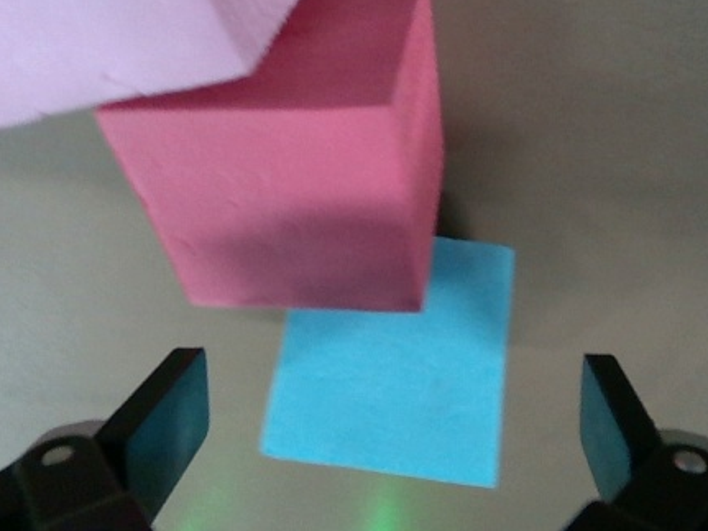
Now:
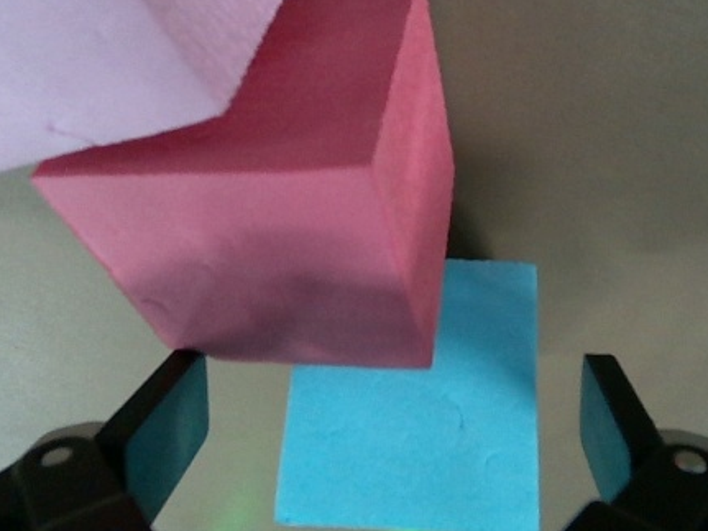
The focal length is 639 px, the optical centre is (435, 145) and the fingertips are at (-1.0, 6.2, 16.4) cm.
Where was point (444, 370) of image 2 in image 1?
[421, 333]
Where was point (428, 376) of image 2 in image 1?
[407, 336]
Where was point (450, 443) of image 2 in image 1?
[422, 398]
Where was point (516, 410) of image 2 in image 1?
[483, 374]
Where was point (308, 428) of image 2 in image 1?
[296, 372]
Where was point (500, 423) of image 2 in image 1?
[467, 384]
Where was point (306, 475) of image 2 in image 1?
[292, 415]
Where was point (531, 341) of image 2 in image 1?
[503, 316]
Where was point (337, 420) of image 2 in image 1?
[323, 368]
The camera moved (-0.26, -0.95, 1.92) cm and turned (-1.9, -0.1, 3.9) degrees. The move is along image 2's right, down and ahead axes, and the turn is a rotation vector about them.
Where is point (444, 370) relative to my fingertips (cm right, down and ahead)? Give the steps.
In image 1: (421, 333)
Lens distortion: small
Without the rotation = (421, 333) rotated by (1.9, 0.1, -3.9) degrees = (434, 311)
Parallax in y = 311 − 370 = -59 px
Pixels from centre = 311 − 145 = 166 px
Depth = (focal length × move down − pixels from centre × move ahead) / parallax = (639 × (-0.95) − 166 × 1.92) / (-59) = (-607.05 − 318.72) / (-59) = -925.77 / (-59) = 15.7 cm
Right of the camera = (x − centre x) × depth / focal length = (444 − 435) × 15.7 / 639 = 0.2 cm
Down from the camera = (y − centre y) × depth / focal length = (370 − 145) × 15.7 / 639 = 5.5 cm
From the fingertips = (right, down, depth) − fingertips = (0.2, 5.5, 15.7) − (-1.0, 6.2, 16.4) = (1.2, -0.7, -0.7) cm
Between the fingers? yes
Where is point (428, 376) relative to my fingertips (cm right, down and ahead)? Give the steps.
In image 1: (407, 336)
Lens distortion: small
Without the rotation = (407, 336) rotated by (1.9, 0.1, -3.9) degrees = (421, 315)
Parallax in y = 315 − 376 = -61 px
Pixels from centre = 315 − 145 = 170 px
Depth = (focal length × move down − pixels from centre × move ahead) / parallax = (639 × (-0.95) − 170 × 1.92) / (-61) = (-607.05 − 326.4) / (-61) = -933.45 / (-61) = 15.3 cm
Right of the camera = (x − centre x) × depth / focal length = (428 − 435) × 15.3 / 639 = -0.2 cm
Down from the camera = (y − centre y) × depth / focal length = (376 − 145) × 15.3 / 639 = 5.5 cm
From the fingertips = (right, down, depth) − fingertips = (-0.2, 5.5, 15.3) − (-1.0, 6.2, 16.4) = (0.8, -0.7, -1.1) cm
Between the fingers? yes
